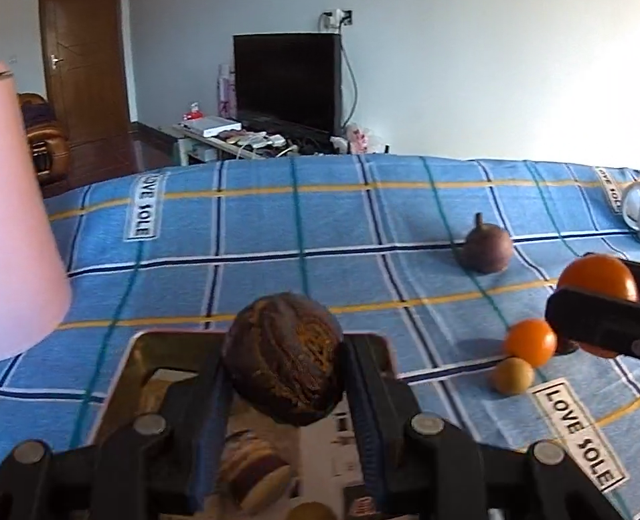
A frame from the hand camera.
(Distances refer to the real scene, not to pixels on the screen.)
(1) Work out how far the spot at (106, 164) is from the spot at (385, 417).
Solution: ~3659 mm
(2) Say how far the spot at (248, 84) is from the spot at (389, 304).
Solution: 1932 mm
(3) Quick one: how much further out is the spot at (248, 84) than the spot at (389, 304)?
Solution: The gap is 1633 mm.
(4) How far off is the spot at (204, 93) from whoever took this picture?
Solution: The camera is 2668 mm from the spot at (204, 93).
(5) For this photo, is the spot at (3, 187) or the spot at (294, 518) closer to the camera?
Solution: I'd say the spot at (294, 518).
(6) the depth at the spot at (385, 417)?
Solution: I'd say 85 mm.
